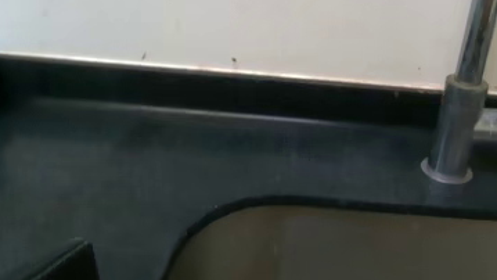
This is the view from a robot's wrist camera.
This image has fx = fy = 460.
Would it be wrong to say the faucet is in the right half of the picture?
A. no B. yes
A
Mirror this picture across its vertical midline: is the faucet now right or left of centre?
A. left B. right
A
